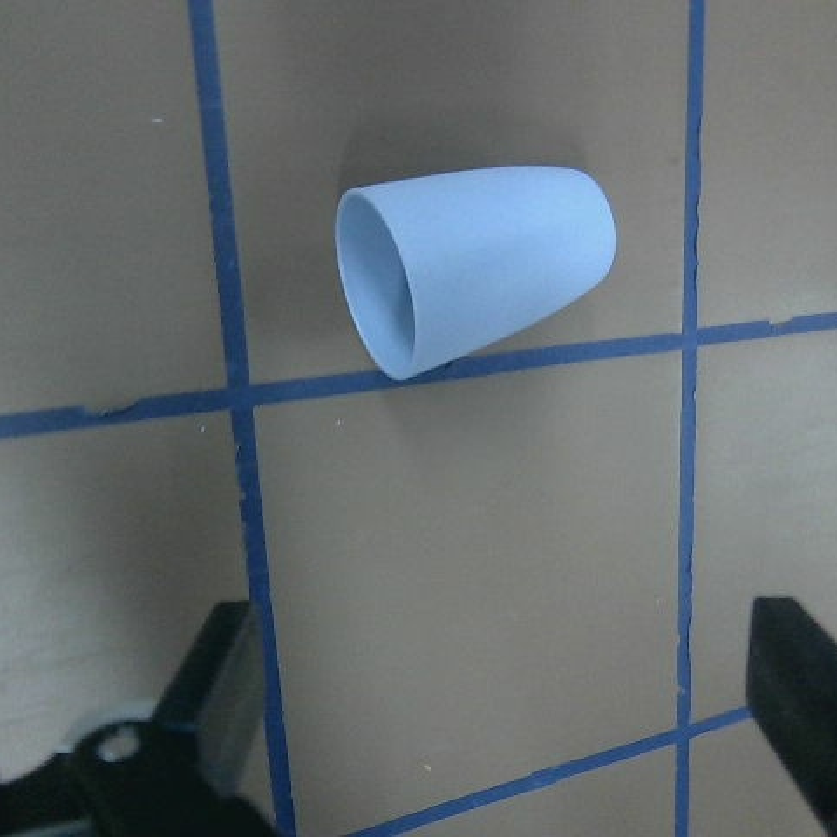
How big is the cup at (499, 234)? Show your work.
Actual size ≈ 11.8 cm
Edges: (346, 297), (603, 193)
Size in the image = sqrt((603 - 346)^2 + (297 - 193)^2) = 277 px
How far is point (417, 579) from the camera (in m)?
0.41
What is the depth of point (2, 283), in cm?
31.8
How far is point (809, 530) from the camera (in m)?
0.50
